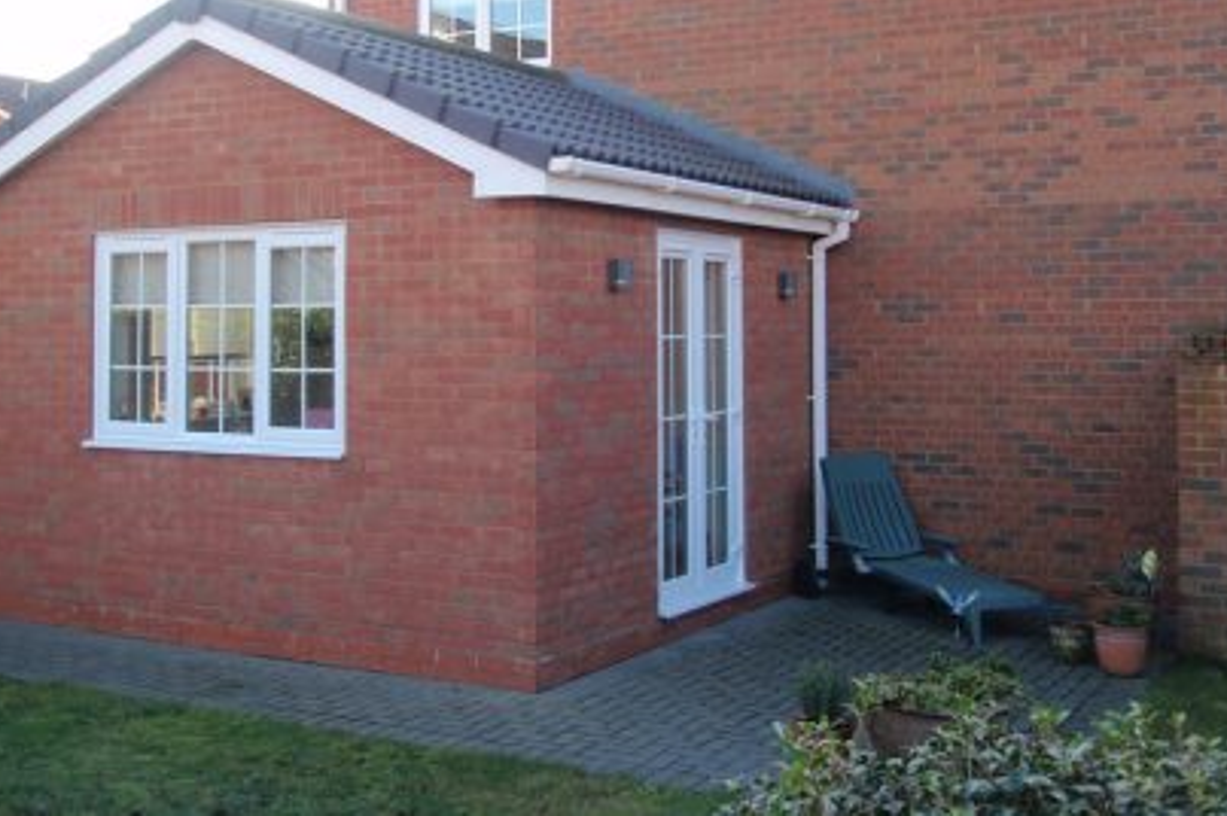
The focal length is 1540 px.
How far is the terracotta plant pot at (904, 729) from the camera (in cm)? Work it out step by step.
Opposite edges: (863, 717), (936, 731)
Real span ≈ 31.8 cm
Span in pixels = sqrt((936 - 863)^2 + (731 - 717)^2) = 74 px
Distance from the camera = focal length * real span / span in pixels = 1540 * 31.8 / 74 = 661.8 cm
